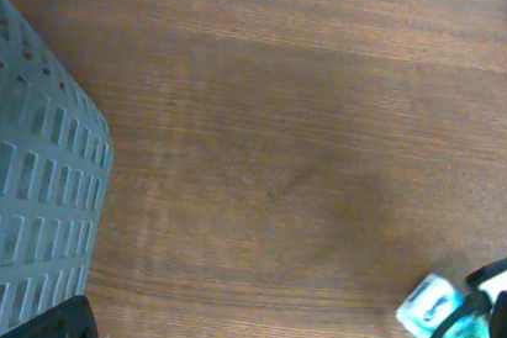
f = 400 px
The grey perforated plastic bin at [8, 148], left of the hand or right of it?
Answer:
Left
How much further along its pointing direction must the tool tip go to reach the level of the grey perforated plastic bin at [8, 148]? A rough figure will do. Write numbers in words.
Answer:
Thirteen centimetres
